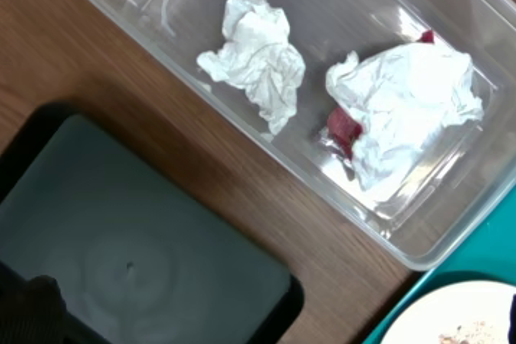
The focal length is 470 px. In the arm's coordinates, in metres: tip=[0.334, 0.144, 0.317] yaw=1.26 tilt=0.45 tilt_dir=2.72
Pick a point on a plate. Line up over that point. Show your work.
Plate: pixel (476, 301)
Going straight down, the gripper lands at: (268, 171)
Offset right in the image ≈ 0.188 m
Offset up in the image ≈ -0.114 m
Image right, in the arm's axes = (cos(yaw), sin(yaw)) = (cos(1.26), sin(1.26)) = (0.306, 0.952)
Image up, in the arm's axes = (-sin(yaw), cos(yaw)) = (-0.952, 0.306)
Move = offset right × image right + offset up × image up = 0.188 × (0.306, 0.952) + (-0.114) × (-0.952, 0.306) = (0.166, 0.144) m
New position = tip + move = (0.334, 0.144) + (0.166, 0.144) = (0.500, 0.288) m
Length of the move = √(0.166² + 0.144²) = 0.220 m
Already lined up (within 0.02 m)? 0.220 ≥ 0.02, so no
